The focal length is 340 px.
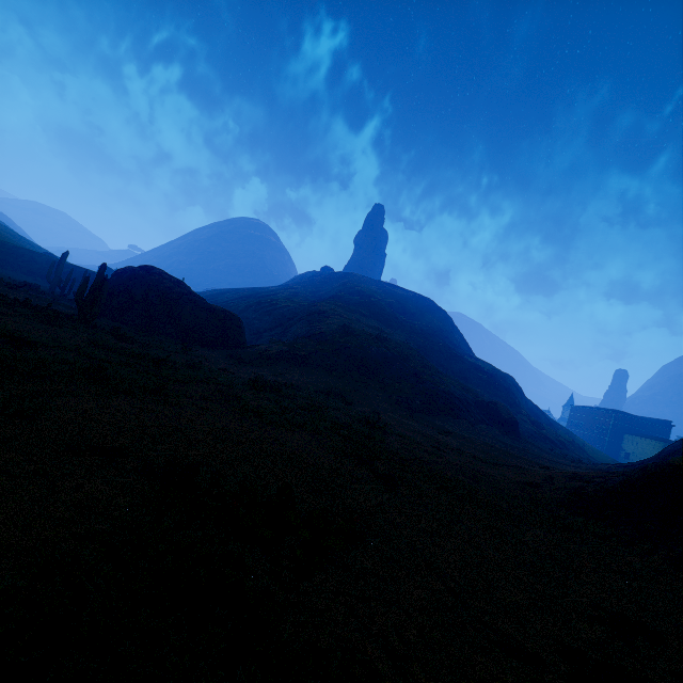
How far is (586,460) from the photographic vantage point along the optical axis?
45438 millimetres

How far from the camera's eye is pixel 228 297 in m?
67.9

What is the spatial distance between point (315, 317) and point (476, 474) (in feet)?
112

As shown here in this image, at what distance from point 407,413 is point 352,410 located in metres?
8.89

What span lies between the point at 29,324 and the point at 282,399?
8448 mm

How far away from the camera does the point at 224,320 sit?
26.3m

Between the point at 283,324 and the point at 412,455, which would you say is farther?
the point at 283,324

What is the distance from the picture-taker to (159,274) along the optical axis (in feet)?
86.6

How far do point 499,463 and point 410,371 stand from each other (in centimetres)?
2012

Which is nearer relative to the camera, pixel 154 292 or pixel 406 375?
pixel 154 292

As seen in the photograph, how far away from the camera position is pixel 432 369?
128 feet

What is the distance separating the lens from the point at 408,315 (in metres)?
67.6

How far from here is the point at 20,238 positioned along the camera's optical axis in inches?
2776

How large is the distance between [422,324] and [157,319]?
49362 millimetres

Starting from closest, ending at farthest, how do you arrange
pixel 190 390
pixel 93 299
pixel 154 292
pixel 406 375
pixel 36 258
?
pixel 190 390 → pixel 93 299 → pixel 154 292 → pixel 406 375 → pixel 36 258

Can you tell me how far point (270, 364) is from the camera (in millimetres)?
24484

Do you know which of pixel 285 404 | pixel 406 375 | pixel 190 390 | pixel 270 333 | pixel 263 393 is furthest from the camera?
pixel 270 333

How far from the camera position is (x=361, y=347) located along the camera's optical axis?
106 ft

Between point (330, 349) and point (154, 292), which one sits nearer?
point (154, 292)

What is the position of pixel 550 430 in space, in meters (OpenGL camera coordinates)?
(34.71, -14.82, -56.81)

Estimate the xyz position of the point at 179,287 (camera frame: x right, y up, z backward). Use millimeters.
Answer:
(-12561, 4187, -26531)

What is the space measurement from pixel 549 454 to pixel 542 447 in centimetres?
429

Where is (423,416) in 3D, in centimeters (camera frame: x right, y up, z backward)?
(633, -583, -2647)
